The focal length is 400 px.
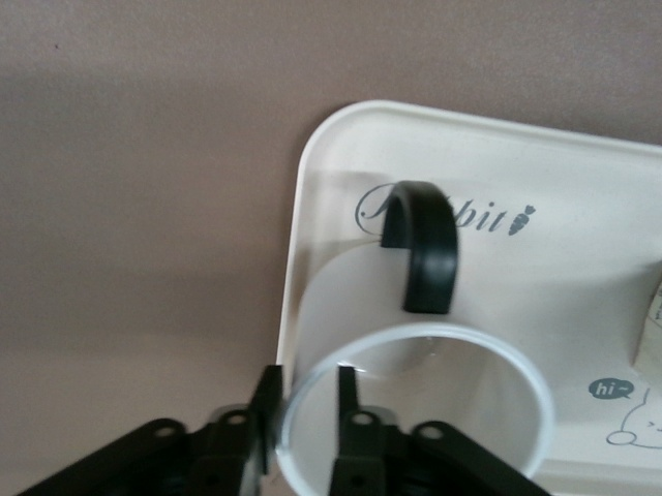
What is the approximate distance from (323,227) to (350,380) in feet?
0.254

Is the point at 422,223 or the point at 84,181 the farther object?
the point at 84,181

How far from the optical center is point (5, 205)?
0.193m

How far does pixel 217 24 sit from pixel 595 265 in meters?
0.215

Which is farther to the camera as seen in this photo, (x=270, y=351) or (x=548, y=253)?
(x=270, y=351)

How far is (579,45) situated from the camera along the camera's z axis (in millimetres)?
170

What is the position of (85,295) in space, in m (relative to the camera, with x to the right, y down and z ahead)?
(-0.133, 0.023, 0.212)

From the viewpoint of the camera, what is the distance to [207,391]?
0.238 m

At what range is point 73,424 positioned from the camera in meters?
0.247

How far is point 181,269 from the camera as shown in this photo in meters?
0.207

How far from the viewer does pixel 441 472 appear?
100 mm

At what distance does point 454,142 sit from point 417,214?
0.210 feet

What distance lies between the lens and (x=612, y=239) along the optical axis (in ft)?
0.662

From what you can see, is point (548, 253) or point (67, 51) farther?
point (548, 253)

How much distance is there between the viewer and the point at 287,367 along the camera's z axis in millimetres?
221

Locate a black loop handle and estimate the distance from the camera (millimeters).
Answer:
(427, 249), 131 millimeters

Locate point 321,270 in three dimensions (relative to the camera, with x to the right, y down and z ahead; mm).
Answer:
(-7, 9, 201)

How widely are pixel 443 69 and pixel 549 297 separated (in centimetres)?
13.1
